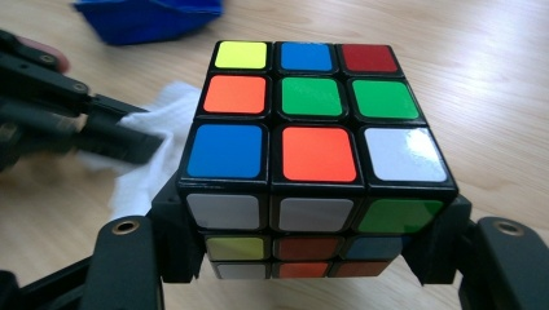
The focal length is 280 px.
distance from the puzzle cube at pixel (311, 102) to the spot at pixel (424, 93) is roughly 17.1cm
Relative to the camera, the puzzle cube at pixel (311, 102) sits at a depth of 7.0cm.
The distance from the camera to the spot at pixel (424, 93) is 20.4cm.
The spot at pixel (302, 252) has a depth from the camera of 7.7cm.
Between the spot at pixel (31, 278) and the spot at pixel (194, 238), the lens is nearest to the spot at pixel (194, 238).
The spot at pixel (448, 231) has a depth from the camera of 6.6cm.
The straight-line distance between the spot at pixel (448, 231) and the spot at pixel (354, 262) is 2.9cm.
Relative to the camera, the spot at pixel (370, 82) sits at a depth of 7.5cm.
